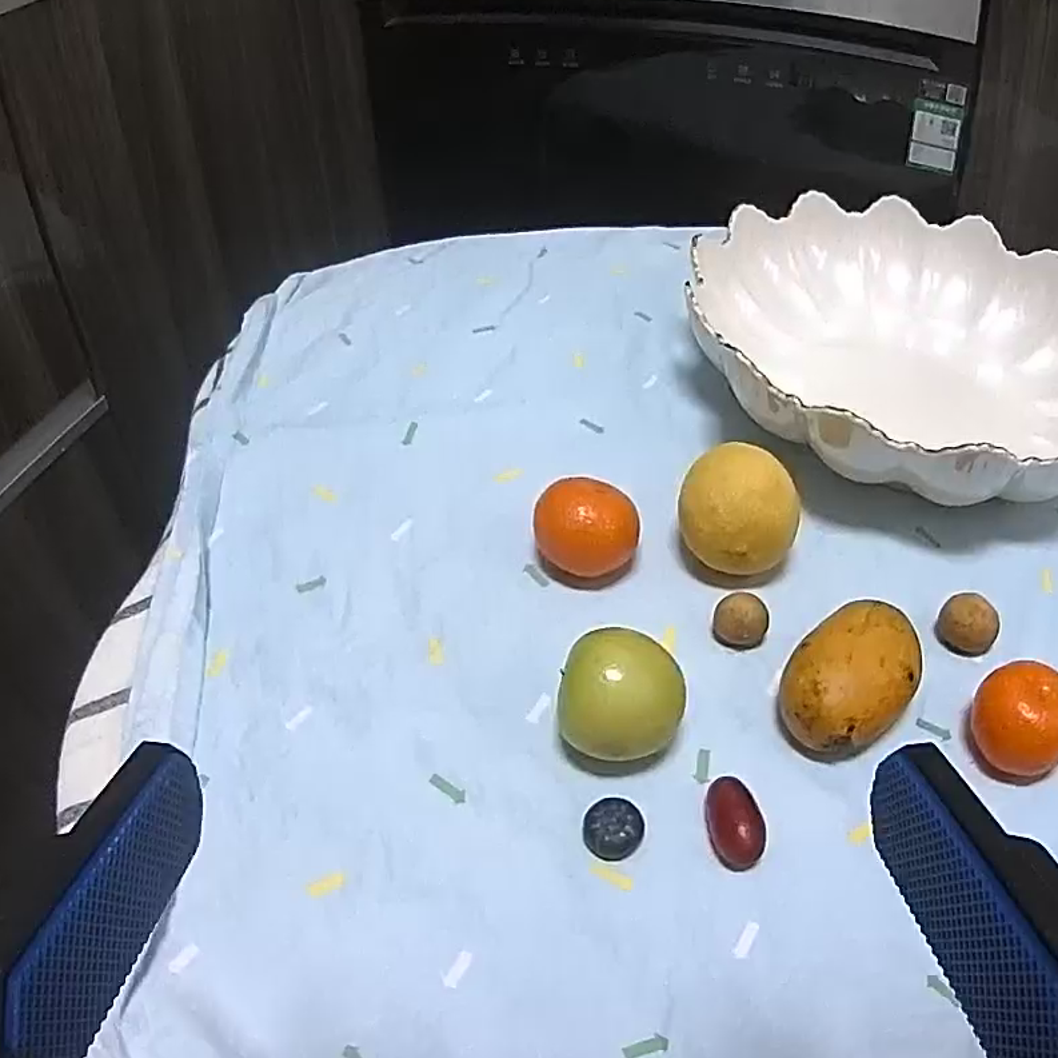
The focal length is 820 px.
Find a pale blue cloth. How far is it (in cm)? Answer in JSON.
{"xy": [394, 1014], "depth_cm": 22.7}
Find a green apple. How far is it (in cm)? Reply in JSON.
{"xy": [623, 690], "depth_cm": 27.2}
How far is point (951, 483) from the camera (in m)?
0.34
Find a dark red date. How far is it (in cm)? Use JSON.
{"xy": [734, 817], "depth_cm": 26.1}
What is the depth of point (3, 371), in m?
0.51
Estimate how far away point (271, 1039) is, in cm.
21.8
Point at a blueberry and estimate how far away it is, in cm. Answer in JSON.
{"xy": [615, 822], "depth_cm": 26.5}
